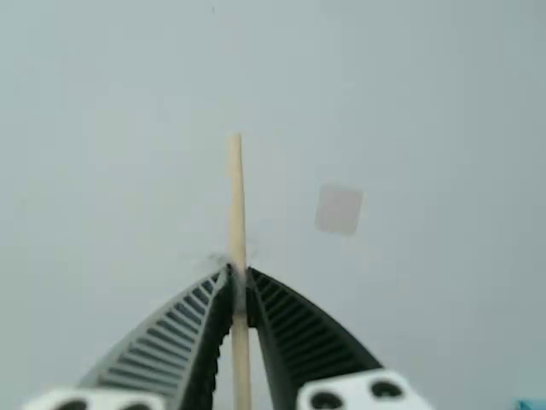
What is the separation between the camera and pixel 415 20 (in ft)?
0.964

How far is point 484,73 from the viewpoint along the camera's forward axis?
300 millimetres

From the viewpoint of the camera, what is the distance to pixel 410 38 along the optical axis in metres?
0.296

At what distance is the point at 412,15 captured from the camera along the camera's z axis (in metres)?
0.294

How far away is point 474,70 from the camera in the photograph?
0.300m

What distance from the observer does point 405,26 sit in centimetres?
29.4
